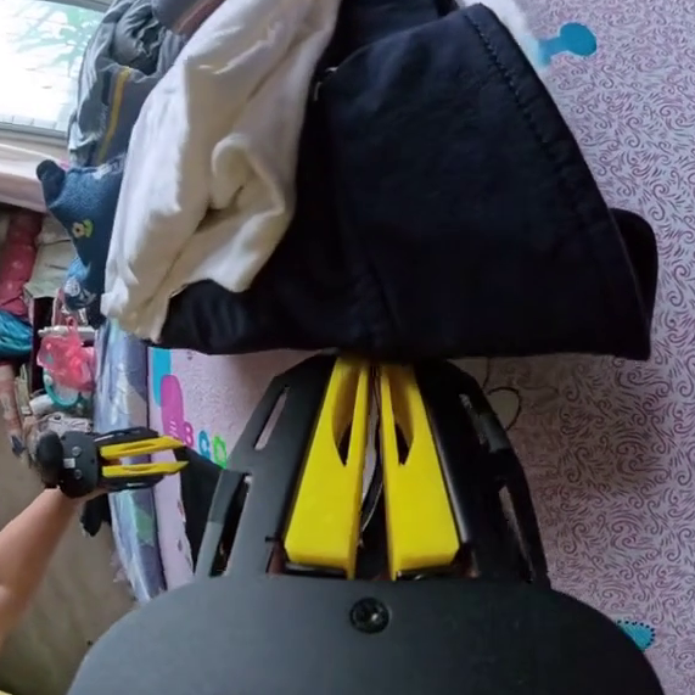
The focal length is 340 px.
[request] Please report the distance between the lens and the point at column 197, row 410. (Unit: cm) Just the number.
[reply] 44.2
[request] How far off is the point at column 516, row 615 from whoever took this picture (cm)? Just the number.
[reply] 4.0
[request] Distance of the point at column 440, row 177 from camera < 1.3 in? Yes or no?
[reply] no
